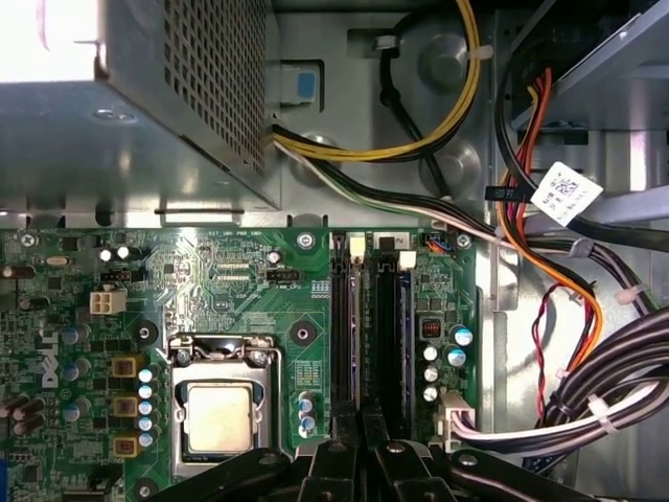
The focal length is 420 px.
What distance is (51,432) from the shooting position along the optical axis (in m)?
0.195

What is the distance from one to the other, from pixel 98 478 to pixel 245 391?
8.1 centimetres

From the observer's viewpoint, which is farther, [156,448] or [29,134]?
[156,448]

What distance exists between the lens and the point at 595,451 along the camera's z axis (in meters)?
0.206

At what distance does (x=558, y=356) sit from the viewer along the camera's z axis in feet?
0.669

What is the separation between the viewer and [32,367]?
0.641 feet

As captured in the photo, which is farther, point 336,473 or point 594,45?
point 594,45

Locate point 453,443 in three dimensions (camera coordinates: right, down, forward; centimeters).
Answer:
(5.0, 7.8, 17.1)

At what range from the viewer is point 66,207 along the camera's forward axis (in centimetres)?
18.6

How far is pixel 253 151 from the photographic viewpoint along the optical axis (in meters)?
0.144

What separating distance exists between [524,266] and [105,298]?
19.6 centimetres

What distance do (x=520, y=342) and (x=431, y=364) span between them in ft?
0.162

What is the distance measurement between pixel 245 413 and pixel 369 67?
0.175 meters

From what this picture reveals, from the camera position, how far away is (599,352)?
0.134 m

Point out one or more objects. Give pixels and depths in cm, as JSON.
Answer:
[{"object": "single processor socket", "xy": [222, 414], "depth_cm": 18.7}]

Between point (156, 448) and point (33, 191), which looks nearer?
point (33, 191)

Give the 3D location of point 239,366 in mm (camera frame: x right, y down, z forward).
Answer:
(-42, 50, 188)

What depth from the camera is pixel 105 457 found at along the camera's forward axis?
0.194 metres
